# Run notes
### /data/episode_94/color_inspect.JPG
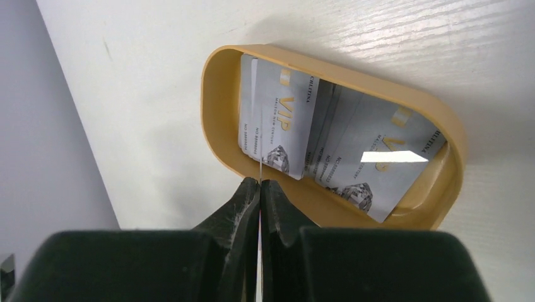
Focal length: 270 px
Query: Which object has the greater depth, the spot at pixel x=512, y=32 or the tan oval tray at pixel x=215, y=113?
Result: The tan oval tray at pixel x=215, y=113
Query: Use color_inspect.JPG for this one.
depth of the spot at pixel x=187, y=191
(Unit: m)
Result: 0.376 meters
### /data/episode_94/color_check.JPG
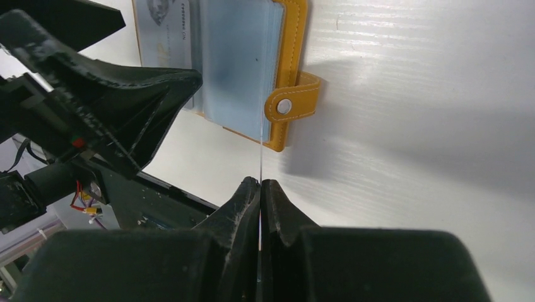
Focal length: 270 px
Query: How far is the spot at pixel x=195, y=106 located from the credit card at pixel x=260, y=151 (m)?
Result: 0.069 meters
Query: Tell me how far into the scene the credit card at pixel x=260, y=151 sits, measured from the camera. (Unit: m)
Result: 0.224 meters
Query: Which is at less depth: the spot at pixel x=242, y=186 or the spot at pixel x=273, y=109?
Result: The spot at pixel x=242, y=186
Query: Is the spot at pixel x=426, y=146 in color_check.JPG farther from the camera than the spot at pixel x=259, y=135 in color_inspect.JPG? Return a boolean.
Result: False
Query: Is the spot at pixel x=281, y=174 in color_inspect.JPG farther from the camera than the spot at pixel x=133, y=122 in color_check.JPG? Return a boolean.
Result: True
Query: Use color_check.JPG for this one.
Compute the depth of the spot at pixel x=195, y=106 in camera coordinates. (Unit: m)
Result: 0.233 meters
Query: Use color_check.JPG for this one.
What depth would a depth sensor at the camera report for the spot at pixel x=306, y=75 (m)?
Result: 0.171 meters
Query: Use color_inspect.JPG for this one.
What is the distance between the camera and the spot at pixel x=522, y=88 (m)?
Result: 0.131 meters
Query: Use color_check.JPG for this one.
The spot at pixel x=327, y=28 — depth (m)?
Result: 0.155 meters
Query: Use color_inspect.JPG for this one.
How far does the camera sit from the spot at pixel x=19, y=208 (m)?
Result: 0.588 meters
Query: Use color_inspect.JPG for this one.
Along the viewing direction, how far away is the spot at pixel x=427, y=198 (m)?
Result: 0.170 meters
